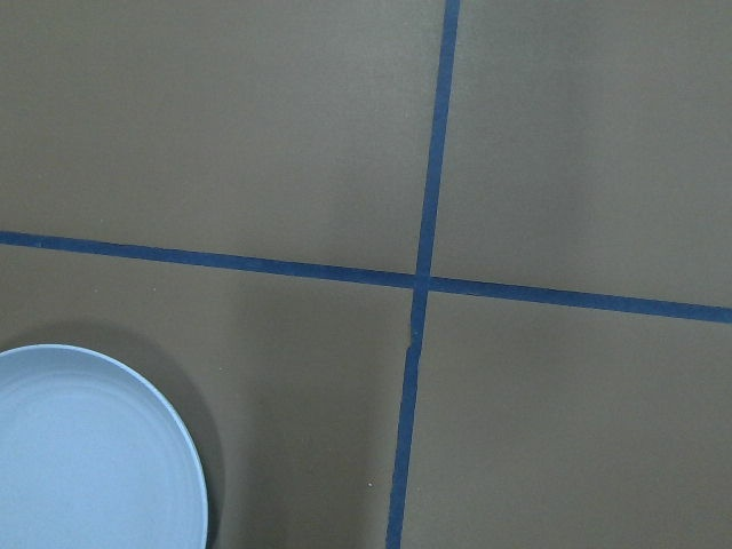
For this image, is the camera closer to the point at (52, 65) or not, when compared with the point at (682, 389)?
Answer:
Nope.
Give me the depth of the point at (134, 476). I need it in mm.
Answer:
377 millimeters.
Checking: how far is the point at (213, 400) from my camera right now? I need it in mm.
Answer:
381 millimeters.
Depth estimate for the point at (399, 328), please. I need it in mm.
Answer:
371 millimeters.
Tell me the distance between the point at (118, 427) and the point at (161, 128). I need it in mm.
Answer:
223 millimeters.
